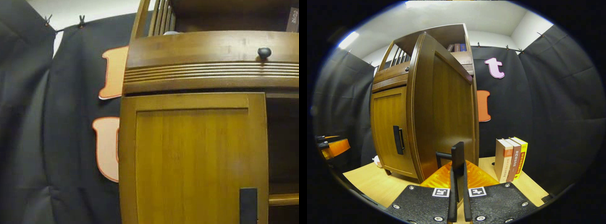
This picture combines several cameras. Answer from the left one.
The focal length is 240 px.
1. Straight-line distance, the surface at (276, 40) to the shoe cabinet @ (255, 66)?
9.1 cm
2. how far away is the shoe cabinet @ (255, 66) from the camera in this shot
41.0 cm
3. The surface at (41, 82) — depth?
110.5 cm
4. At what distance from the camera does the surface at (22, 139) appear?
93.4 cm
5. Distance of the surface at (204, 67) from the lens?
44.3 cm
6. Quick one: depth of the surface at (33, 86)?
105.3 cm
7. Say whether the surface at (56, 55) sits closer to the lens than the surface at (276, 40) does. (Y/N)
N
